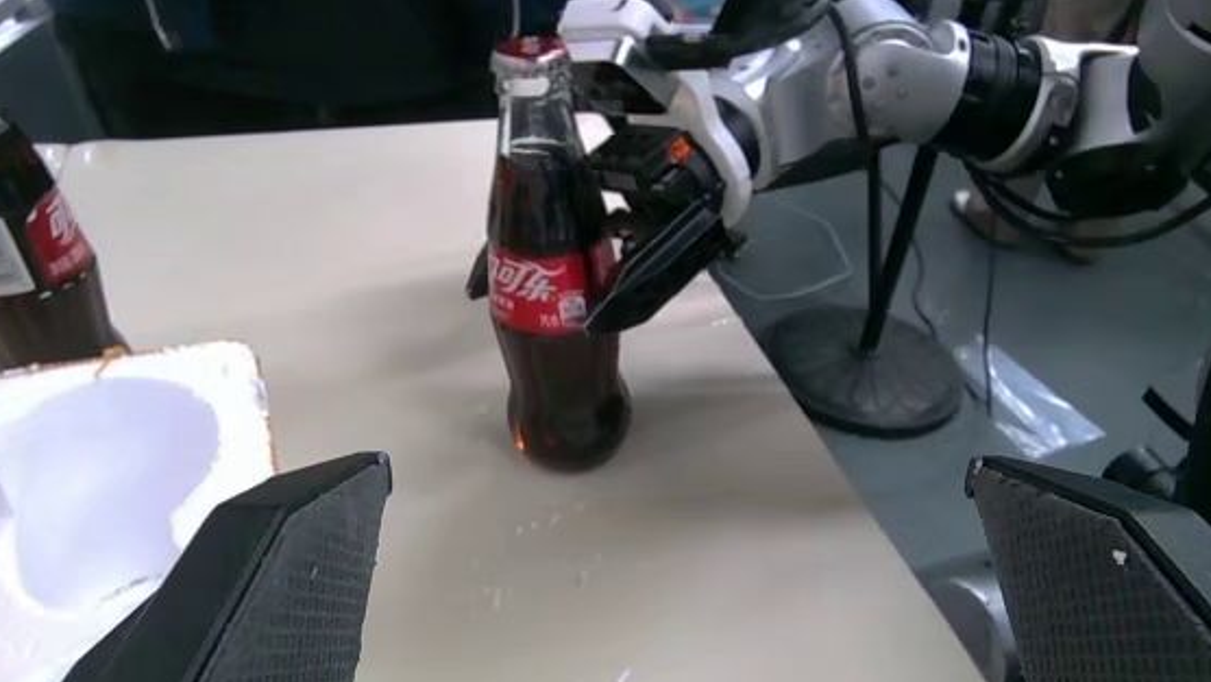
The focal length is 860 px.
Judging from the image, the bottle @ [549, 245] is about 177 millimetres long.
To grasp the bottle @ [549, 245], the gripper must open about 48 millimetres.
